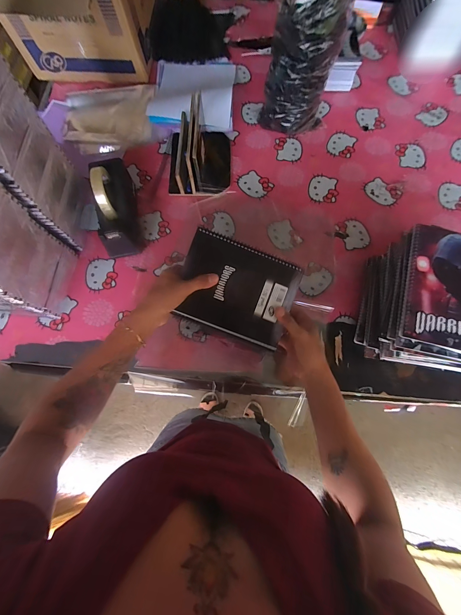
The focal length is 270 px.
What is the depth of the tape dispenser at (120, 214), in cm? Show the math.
Opposite edges: (107, 159), (126, 256)
Actual span ≈ 22.3 cm
Span in the image = sqrt((126 - 107)^2 + (256 - 159)^2) = 99 px
Distance = focal length * actual span / span in the image = 270 * 22.3 / 99 = 60.8 cm
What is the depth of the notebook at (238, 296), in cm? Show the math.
Opposite edges: (182, 265), (291, 307)
Actual span ≈ 20.0 cm
Span in the image = sqrt((291 - 182)^2 + (307 - 265)^2) = 117 px
Distance = focal length * actual span / span in the image = 270 * 20.0 / 117 = 46.2 cm
